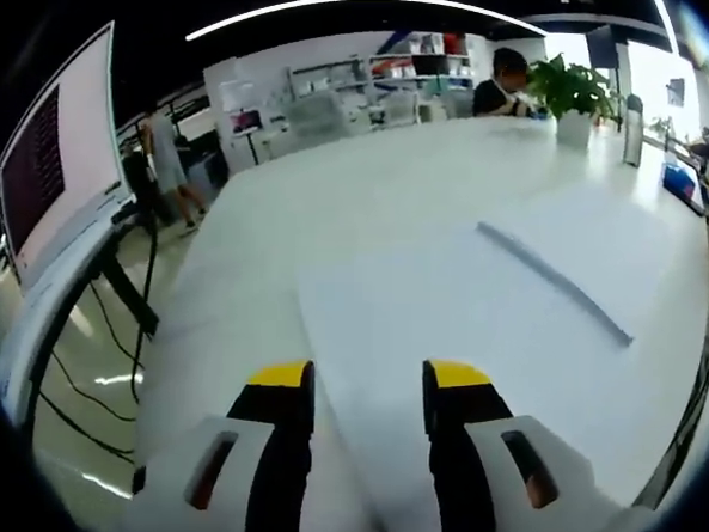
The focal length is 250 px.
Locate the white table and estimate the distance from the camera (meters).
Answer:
(366, 203), 0.389 meters

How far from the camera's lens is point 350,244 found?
0.302 meters

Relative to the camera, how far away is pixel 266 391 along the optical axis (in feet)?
0.265

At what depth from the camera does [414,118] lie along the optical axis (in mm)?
2595

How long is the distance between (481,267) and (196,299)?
33.4 cm

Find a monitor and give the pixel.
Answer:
[61, 154]

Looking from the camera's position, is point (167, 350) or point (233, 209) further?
point (233, 209)

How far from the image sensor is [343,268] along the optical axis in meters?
0.268

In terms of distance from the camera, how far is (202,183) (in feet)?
11.266

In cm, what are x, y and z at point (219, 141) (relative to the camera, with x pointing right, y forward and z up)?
(-266.4, 398.9, 238.0)

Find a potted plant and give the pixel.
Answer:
(570, 90)

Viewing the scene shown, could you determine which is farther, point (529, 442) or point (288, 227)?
point (288, 227)

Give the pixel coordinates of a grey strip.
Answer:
[554, 282]

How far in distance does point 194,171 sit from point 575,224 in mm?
4423

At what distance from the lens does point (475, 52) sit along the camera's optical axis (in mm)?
3845

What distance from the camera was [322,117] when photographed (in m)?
1.446

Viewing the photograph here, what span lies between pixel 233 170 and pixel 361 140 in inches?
157.57

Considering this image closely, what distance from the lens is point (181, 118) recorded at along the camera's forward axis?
378.2 cm

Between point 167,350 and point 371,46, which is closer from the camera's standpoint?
point 167,350

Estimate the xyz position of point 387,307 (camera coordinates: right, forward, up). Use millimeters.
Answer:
(28, 211, -35)

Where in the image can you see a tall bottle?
(633,129)

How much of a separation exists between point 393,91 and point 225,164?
3.682m
